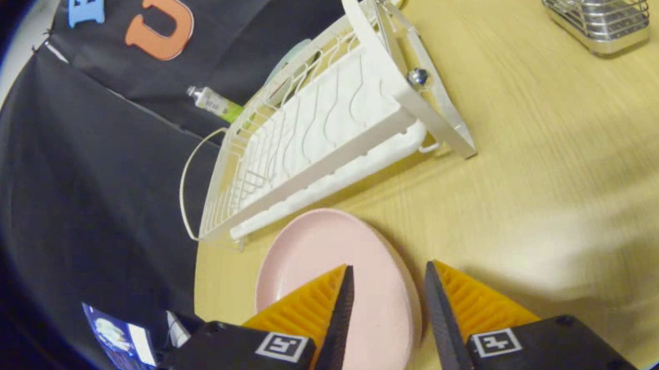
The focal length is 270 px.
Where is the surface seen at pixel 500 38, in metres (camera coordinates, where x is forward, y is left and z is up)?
(0.185, -0.159, 0.165)

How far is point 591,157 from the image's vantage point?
3.79 inches

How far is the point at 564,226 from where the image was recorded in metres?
0.098

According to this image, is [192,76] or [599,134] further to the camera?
[192,76]

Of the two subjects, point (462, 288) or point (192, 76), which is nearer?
point (462, 288)

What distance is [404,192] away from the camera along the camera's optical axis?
198 millimetres

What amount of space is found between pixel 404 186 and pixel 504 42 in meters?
0.189

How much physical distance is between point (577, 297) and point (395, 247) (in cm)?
12.7

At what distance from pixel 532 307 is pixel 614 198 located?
0.261 ft

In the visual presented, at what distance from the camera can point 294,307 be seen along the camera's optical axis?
4.09 inches

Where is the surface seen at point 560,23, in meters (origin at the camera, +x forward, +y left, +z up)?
(0.123, -0.192, 0.162)

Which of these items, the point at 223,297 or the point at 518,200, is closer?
the point at 518,200

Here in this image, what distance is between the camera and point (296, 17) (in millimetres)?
620

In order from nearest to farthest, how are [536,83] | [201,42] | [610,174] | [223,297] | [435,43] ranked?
[610,174] → [536,83] → [435,43] → [223,297] → [201,42]

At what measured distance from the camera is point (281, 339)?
0.072m

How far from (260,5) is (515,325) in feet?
2.840

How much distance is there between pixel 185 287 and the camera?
2.560ft

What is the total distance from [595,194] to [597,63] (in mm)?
124

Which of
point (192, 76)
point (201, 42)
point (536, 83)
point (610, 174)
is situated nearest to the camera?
point (610, 174)

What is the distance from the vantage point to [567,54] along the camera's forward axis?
0.122 meters

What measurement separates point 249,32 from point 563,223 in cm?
88.0

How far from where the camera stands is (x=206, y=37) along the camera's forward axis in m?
0.677

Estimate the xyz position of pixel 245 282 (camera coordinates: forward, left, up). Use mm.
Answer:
(389, 141, -177)
